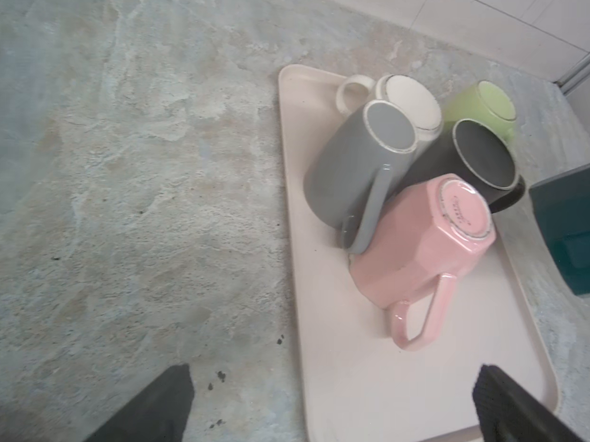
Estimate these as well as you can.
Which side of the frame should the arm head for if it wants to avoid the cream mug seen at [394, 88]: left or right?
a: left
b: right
a
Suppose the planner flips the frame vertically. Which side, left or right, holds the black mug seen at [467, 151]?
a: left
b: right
b
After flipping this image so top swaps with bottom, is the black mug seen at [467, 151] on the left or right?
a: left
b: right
b
